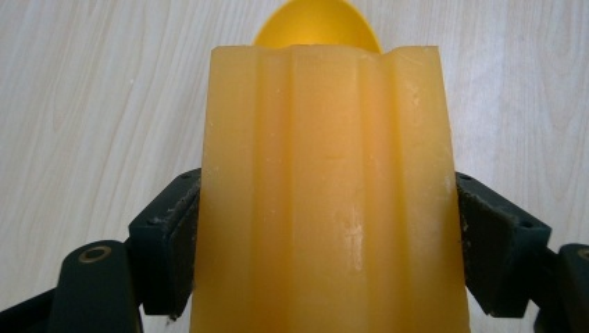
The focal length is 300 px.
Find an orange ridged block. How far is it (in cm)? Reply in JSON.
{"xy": [329, 253], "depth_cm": 7.4}
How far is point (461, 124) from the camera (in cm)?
19.8
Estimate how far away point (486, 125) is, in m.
0.195
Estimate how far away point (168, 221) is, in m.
0.067
